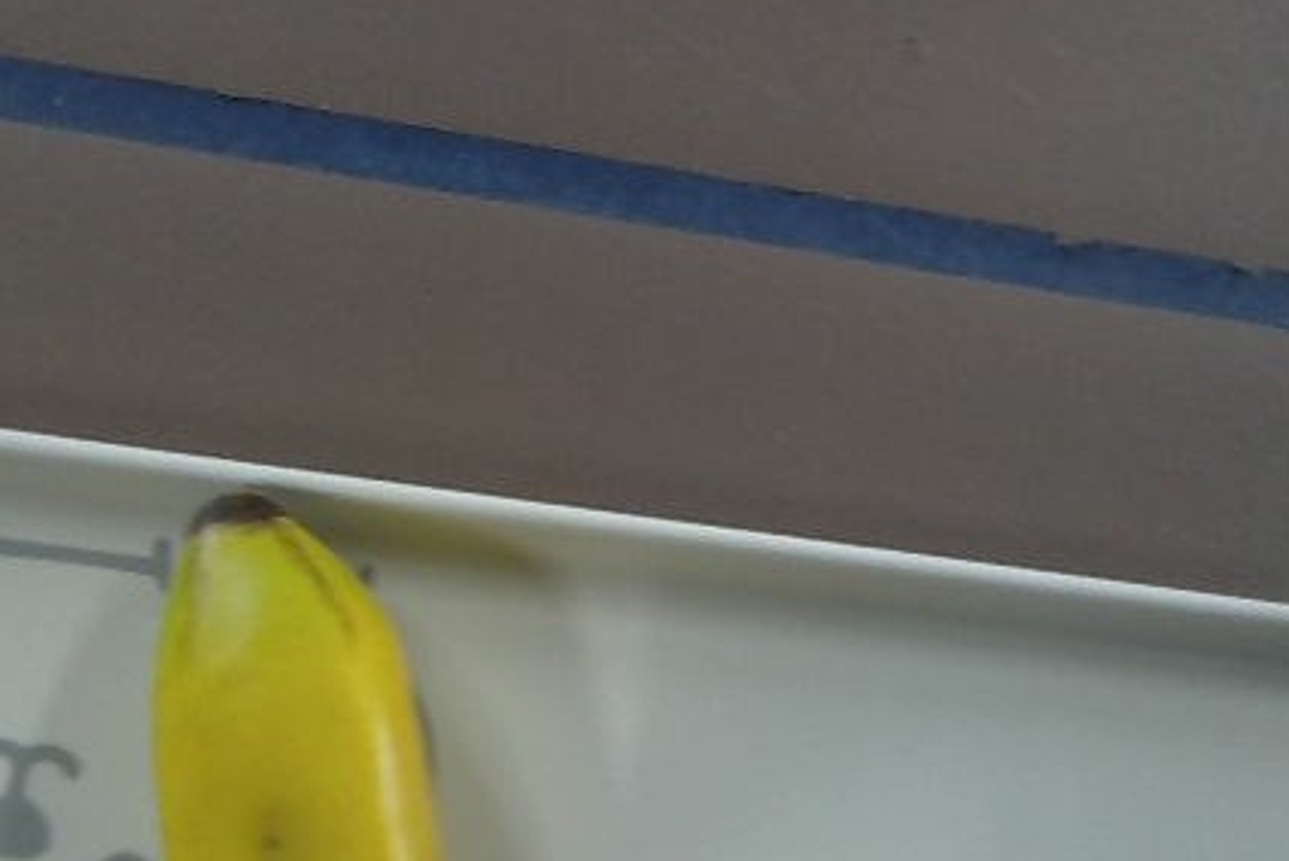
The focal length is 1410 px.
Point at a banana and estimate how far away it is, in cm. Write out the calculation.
Position in the image: (299, 819)
Edges: (161, 826), (426, 791)
Size in the image = √((426 - 161)² + (826 - 791)²) = 267 px
Real size ≈ 3.3 cm
Depth = focal length · real size / size in the image = 1410 · 3.3 / 267 = 17.4 cm
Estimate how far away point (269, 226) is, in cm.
21.5
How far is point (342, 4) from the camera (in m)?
0.223
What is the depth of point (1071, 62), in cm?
23.8
